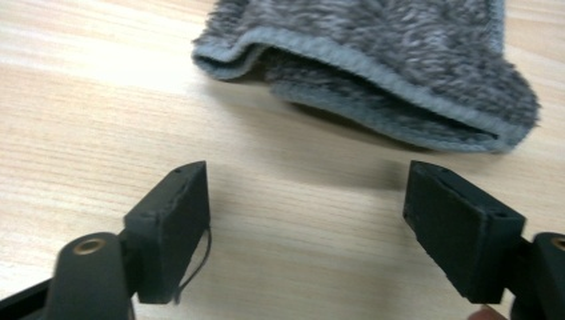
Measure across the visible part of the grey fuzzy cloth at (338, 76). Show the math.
Actual size ≈ 10.6 cm
Endpoints: (211, 76), (521, 76)
Size in the image = 521 − 211 = 310 px
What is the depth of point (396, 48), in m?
0.08
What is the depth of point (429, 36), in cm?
8.8
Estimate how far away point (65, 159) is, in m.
0.11
